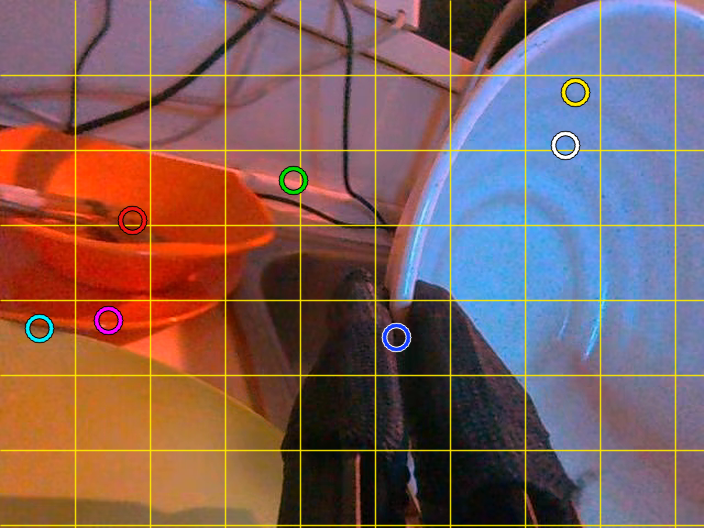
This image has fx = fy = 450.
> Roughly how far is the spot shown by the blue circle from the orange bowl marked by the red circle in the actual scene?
31.2 cm
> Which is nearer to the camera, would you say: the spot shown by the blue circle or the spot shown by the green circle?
the spot shown by the blue circle
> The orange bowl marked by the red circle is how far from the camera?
33.6 cm
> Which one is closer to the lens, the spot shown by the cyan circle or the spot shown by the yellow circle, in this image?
the spot shown by the yellow circle
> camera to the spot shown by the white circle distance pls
13.7 cm
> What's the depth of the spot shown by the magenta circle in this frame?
23.8 cm
